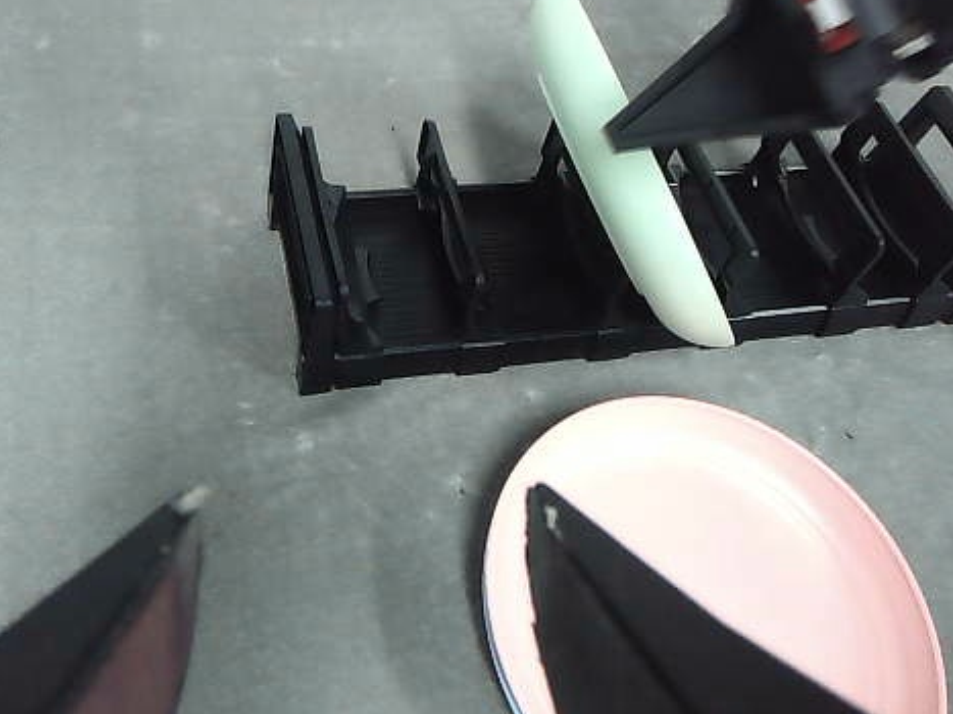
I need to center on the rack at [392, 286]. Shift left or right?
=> Right
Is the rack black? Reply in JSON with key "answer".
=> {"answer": "yes"}
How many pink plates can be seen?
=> One pink plate
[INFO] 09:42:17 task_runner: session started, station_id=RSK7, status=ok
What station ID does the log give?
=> The station ID in the log is RSK7.
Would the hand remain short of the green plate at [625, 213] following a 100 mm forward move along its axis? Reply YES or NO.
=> YES
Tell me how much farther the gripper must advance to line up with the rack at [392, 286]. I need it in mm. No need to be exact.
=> 359 mm
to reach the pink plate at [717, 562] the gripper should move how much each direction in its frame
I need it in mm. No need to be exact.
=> 163 mm to the right, 198 mm down and 259 mm forward
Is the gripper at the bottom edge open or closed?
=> It is open
